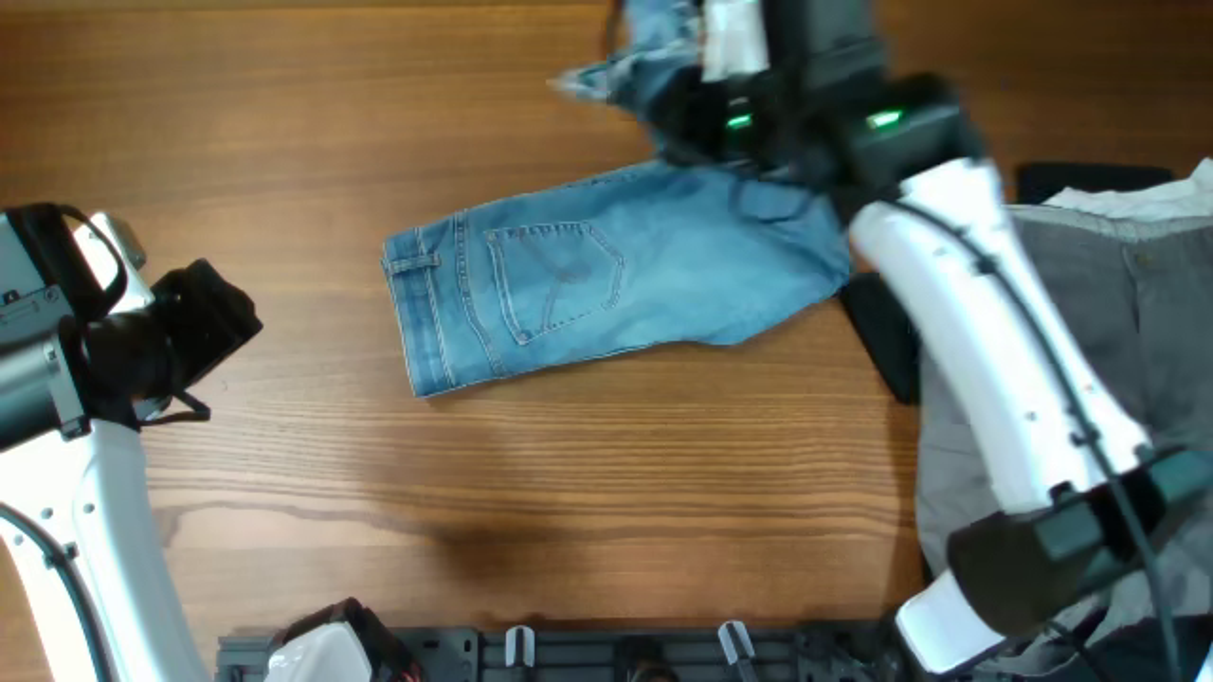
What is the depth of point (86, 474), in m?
0.413
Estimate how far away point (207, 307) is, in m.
0.597
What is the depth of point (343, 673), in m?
0.638
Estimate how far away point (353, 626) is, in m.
0.684
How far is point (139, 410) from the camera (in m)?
0.608
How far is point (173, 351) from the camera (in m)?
0.570
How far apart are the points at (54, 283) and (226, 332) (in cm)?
12.4
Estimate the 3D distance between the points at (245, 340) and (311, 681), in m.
0.240
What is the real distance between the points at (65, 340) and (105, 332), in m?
0.035
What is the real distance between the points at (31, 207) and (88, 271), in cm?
4.6
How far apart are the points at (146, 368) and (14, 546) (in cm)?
15.4
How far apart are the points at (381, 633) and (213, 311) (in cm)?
30.5
